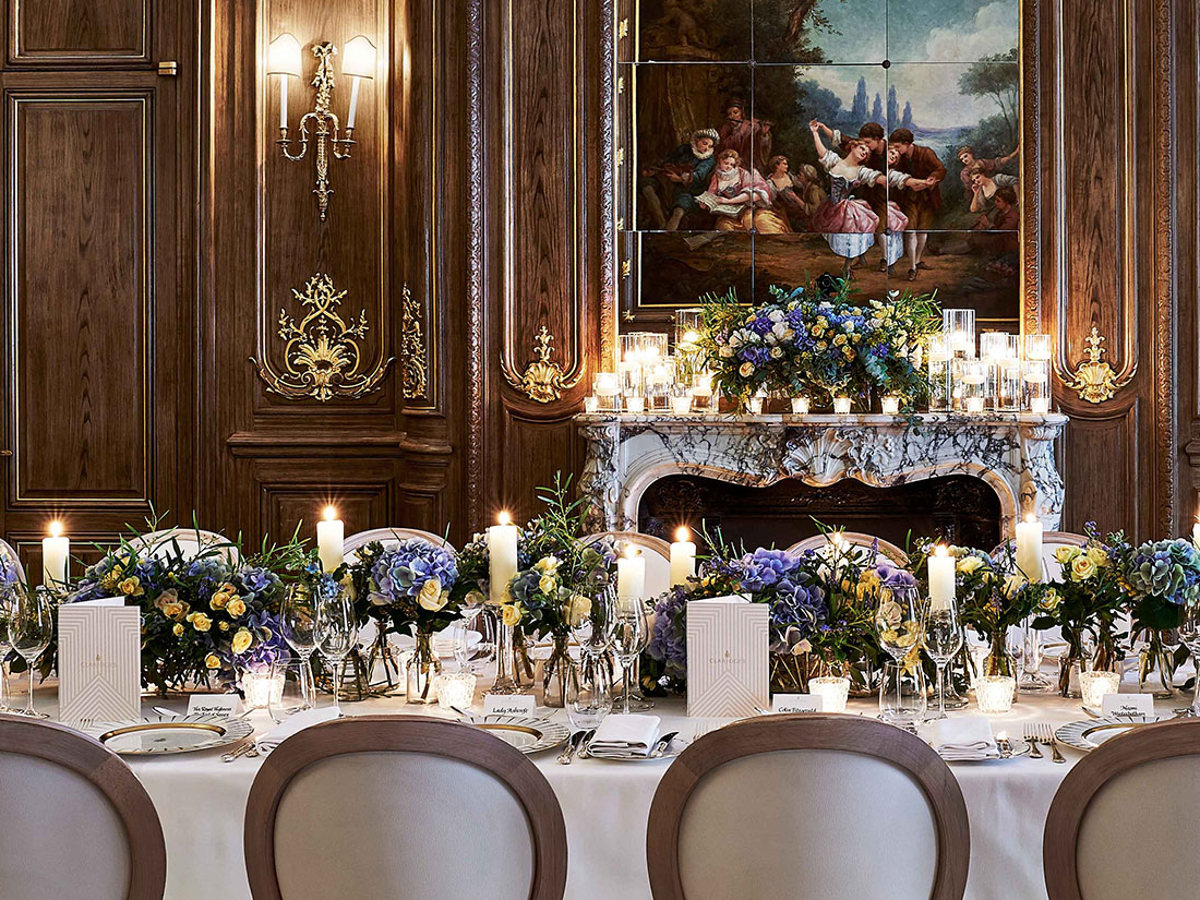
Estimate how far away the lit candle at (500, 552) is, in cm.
302.3
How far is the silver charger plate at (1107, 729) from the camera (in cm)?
265.8
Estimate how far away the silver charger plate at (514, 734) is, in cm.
264.3
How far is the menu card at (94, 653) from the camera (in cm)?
279.5
